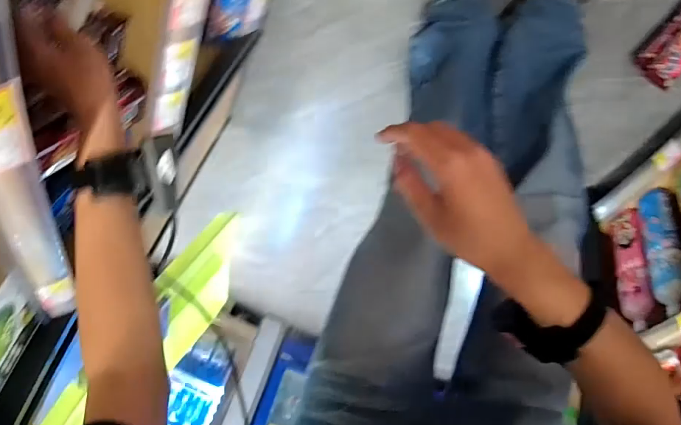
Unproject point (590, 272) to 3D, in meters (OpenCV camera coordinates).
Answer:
(0.614, 0.168, 0.994)

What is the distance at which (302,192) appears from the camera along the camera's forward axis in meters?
1.429

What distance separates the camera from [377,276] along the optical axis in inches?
20.66

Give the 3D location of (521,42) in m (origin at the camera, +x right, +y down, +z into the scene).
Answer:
(0.314, -0.275, 0.691)

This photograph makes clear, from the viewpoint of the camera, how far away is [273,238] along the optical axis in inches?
66.51

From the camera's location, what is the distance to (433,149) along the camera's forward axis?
1.075 ft

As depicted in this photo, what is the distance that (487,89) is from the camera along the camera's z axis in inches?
27.90

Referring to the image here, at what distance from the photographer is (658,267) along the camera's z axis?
800mm

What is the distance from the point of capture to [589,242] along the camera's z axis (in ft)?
3.361

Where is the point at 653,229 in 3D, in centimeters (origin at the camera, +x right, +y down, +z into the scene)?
(70.4, 7.0, 84.6)

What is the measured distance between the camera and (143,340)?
32.4 cm

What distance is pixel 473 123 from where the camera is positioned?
667 millimetres
